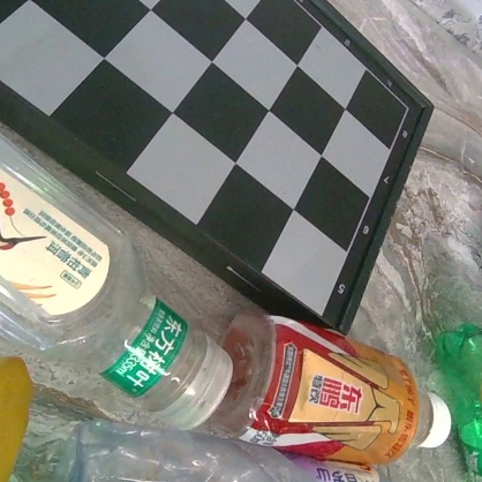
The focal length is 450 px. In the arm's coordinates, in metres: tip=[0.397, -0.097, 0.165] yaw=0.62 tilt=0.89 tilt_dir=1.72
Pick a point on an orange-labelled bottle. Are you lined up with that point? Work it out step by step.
Orange-labelled bottle: at (358, 389)
Where the gripper would land, going straight down: (127, 370)
Error right in the picture ≈ 0.104 m
Error up in the picture ≈ -0.009 m
Picture right, in the arm's axes = (cos(yaw), sin(yaw)) = (cos(0.62), sin(0.62)) = (0.814, 0.581)
Picture up, in the arm's axes = (-sin(yaw), cos(yaw)) = (-0.581, 0.814)
Move = error right · picture right + error up · picture up = 0.104 · (0.814, 0.581) + (-0.009) · (-0.581, 0.814) = (0.090, 0.053) m
Goal = tip + move = (0.397, -0.097) + (0.090, 0.053) = (0.487, -0.044) m
Length of the move = √(0.090² + 0.053²) = 0.104 m
Lined up (within 0.02 m)? 0.104 ≥ 0.02, so no
